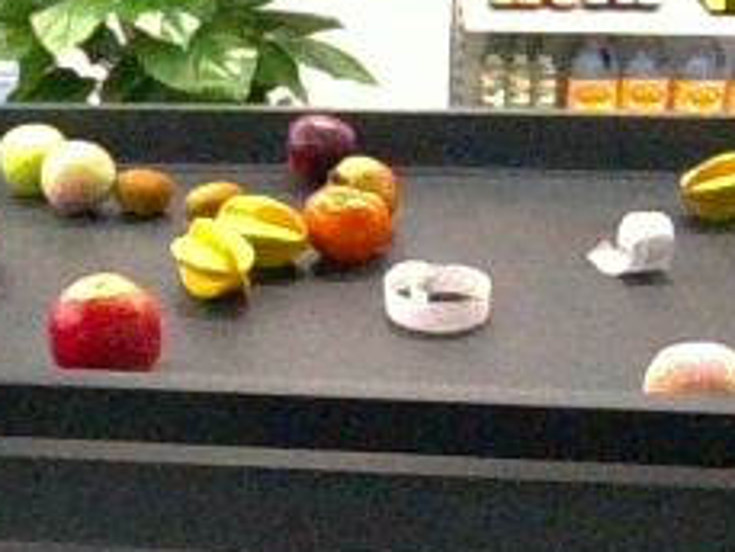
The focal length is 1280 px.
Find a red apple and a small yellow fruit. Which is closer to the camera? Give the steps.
Red apple: at (101, 319), depth: about 104.0 cm
Small yellow fruit: at (730, 184), depth: about 132.1 cm
Compare the depths: 104.0 < 132.1
Closer to the camera: red apple
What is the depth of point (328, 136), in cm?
145.8
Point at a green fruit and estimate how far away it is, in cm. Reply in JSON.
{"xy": [30, 142], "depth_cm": 145.2}
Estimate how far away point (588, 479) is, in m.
0.80
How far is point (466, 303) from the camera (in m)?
1.14
